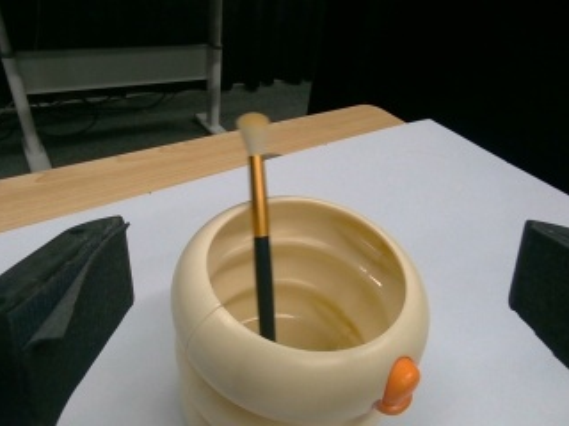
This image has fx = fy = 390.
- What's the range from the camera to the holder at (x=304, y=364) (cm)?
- Roughly 12.0cm.
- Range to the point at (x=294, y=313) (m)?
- Looks like 0.224m.
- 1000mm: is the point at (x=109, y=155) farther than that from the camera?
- yes
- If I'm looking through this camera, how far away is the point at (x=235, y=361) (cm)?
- Approximately 12.3cm.
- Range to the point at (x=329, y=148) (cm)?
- Looks like 42.7cm.
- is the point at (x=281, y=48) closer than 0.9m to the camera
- no
